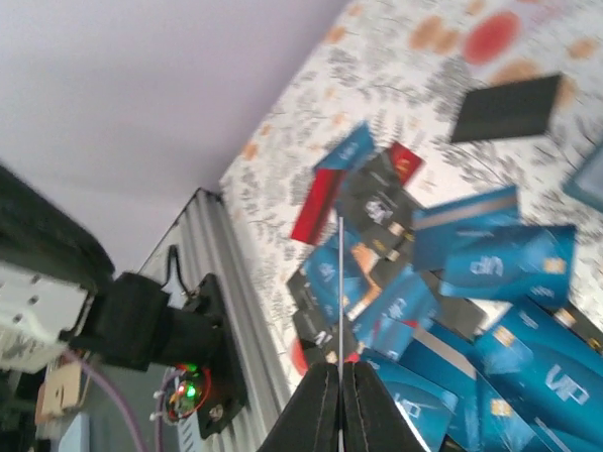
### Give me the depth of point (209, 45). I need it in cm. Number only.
61.6

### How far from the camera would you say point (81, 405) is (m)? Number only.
0.734

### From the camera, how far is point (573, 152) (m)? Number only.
0.270

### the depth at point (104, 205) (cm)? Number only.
70.9

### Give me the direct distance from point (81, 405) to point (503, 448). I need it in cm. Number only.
71.0

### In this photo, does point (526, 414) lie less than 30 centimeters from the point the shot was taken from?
yep

